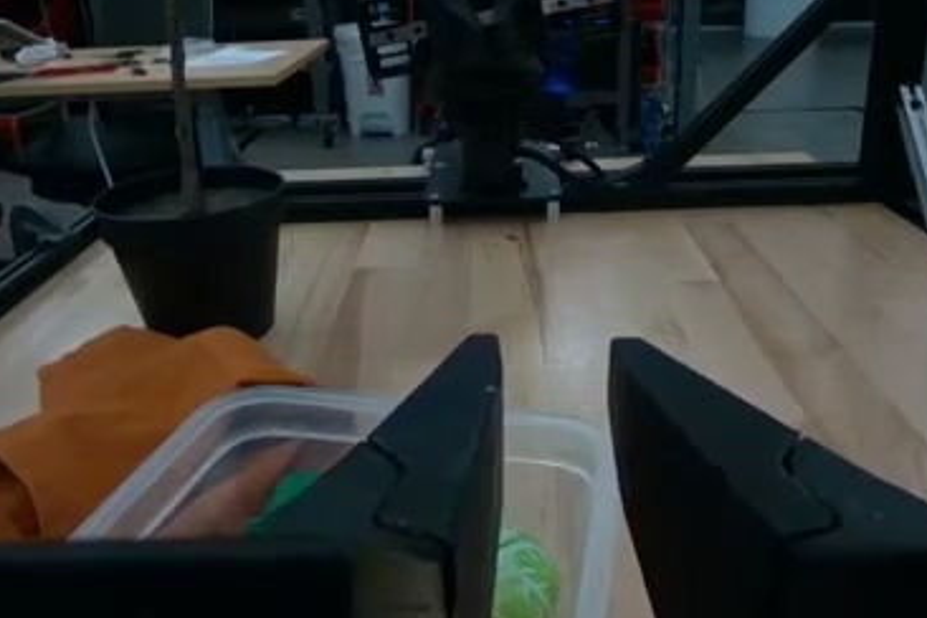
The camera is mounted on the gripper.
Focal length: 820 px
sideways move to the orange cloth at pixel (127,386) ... Left: 0.190 meters
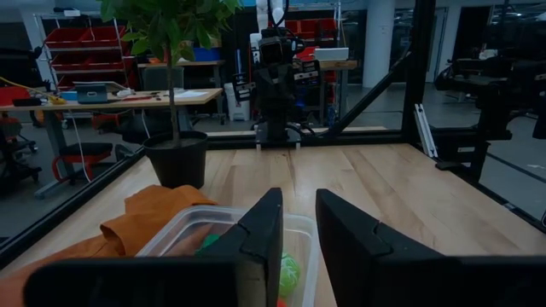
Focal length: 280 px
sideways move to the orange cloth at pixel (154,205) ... Left: 0.190 meters
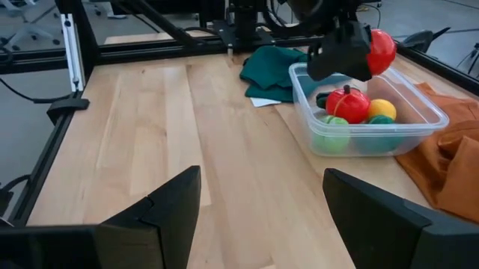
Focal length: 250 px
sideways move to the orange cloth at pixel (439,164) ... Right: 0.227 meters
